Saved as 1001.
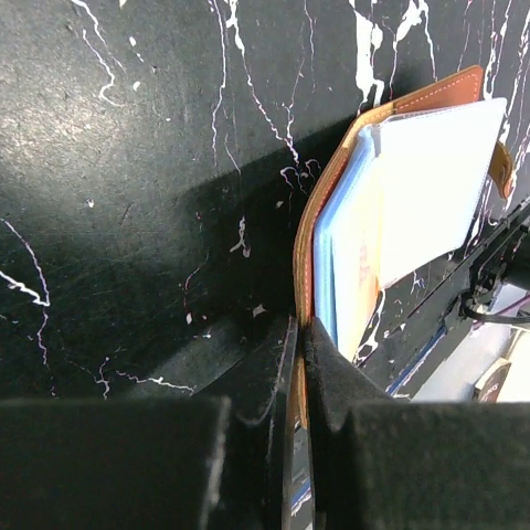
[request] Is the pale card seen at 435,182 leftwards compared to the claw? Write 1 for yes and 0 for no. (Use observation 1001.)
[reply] 0
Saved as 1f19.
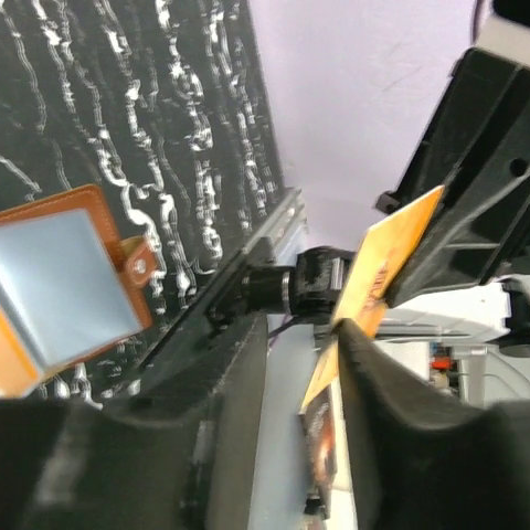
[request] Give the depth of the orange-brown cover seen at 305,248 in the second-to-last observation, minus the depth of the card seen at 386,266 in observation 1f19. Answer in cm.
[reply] -3.7
